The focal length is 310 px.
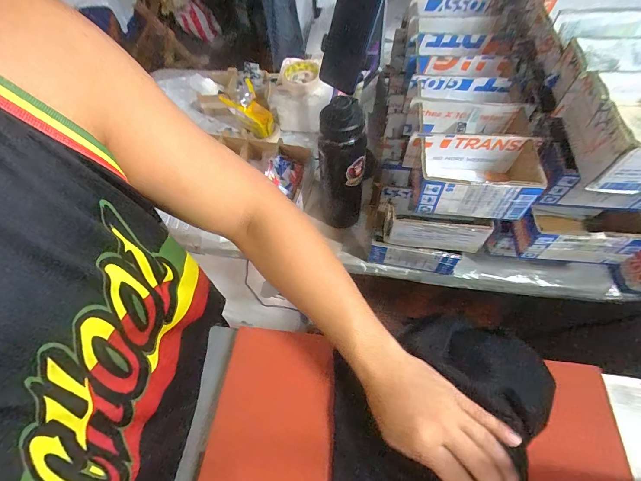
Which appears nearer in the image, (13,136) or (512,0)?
(13,136)

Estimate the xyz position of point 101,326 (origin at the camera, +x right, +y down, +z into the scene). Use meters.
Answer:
(-0.140, 0.055, 0.201)

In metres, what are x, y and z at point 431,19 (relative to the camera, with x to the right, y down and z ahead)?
(0.223, -0.442, 0.631)

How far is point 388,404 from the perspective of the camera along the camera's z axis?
310 mm

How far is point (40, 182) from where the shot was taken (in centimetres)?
16.3

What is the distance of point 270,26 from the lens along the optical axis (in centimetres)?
157.5

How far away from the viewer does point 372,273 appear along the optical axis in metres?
0.630

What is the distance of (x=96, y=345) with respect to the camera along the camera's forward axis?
20.2cm

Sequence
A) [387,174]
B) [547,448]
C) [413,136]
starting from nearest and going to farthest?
1. [547,448]
2. [413,136]
3. [387,174]

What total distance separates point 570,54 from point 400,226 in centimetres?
32.6

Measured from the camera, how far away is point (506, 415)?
328mm

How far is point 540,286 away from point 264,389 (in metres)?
0.523

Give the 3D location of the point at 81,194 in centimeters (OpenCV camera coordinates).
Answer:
(-13.8, -2.6, 18.1)

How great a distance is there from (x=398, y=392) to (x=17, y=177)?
1.065ft

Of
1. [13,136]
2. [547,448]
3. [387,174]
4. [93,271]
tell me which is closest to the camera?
[13,136]

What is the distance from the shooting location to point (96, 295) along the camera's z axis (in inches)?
7.59

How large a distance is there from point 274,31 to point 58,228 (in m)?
1.768

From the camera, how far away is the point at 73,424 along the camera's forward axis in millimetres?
198

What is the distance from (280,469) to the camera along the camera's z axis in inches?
13.81

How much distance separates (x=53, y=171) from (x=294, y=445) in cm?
35.7

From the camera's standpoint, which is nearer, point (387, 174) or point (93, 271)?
point (93, 271)

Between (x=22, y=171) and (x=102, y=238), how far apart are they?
52mm

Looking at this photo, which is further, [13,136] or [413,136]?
[413,136]
